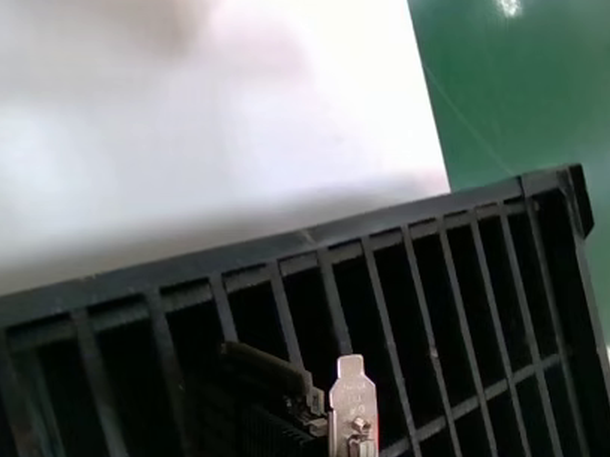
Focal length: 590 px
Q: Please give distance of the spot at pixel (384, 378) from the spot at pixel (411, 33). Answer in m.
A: 0.410 meters.
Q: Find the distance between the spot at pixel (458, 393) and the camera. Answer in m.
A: 0.447 meters.
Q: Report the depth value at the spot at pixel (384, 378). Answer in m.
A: 0.408 meters.
